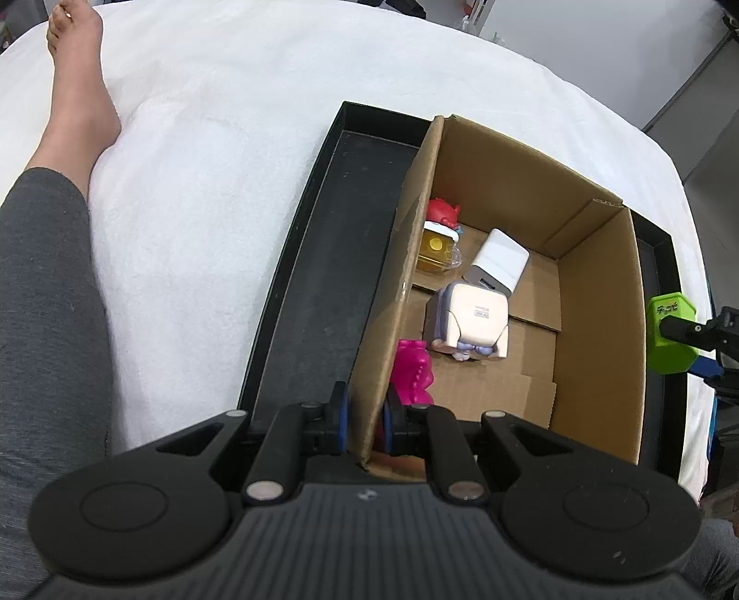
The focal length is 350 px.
<question>Depth of the spot at (x=261, y=466) from the viewer? Tell me briefly.</question>
<answer>Depth: 6.8 centimetres.</answer>
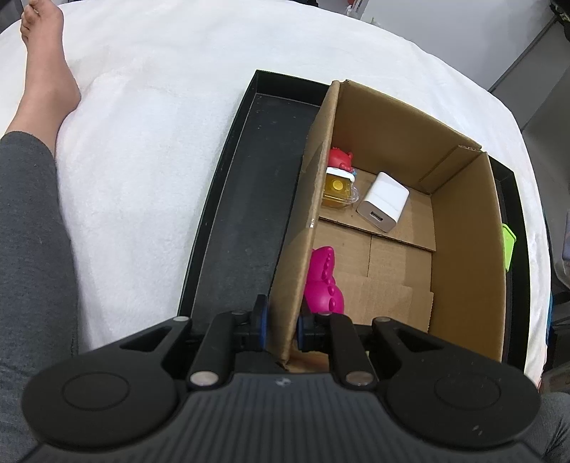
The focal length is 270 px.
<question>Depth of the spot at (x=258, y=168) from the viewer? Tell me briefly.</question>
<answer>Depth: 23.9 centimetres.</answer>
